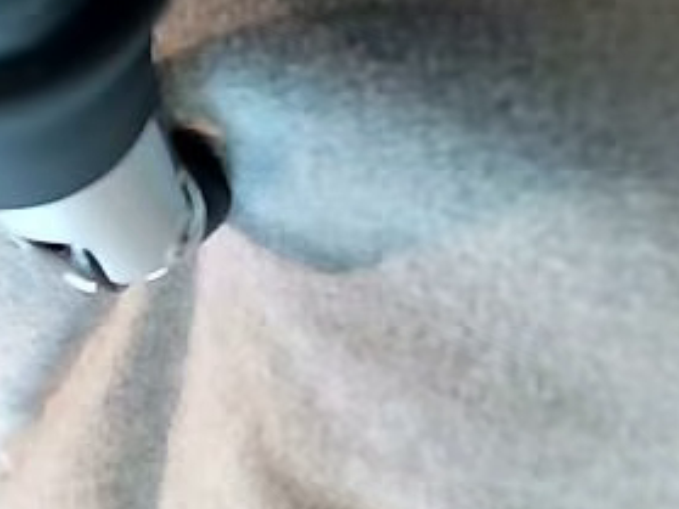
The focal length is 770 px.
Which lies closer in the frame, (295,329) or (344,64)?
(344,64)

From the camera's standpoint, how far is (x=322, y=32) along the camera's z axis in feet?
0.376

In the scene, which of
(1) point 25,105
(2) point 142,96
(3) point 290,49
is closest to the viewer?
(1) point 25,105

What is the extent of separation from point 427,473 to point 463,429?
0.010m

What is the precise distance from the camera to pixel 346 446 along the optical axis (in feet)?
0.475

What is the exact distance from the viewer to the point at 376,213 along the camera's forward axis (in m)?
0.128

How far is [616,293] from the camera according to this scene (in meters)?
0.135

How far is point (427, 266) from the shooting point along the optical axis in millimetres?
136

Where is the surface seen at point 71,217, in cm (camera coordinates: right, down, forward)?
(-3.5, -0.5, 9.8)

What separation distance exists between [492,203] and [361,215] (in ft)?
0.066

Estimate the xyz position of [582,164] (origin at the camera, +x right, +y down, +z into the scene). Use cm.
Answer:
(3.5, -1.4, 12.3)

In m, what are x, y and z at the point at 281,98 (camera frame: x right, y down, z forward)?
(-0.009, -0.024, 0.119)

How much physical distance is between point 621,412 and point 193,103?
0.286 ft

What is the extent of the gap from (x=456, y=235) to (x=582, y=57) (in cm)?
3.3

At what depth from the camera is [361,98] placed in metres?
0.117

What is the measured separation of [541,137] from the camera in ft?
0.397

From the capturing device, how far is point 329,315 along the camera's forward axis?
14.1cm

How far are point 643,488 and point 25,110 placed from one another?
12.3cm

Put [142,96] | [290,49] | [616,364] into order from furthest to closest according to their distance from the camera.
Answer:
[616,364] > [290,49] > [142,96]

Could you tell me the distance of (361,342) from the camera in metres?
0.141

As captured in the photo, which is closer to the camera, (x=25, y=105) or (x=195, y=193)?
(x=25, y=105)

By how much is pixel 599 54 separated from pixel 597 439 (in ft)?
0.212

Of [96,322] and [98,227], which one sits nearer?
[98,227]
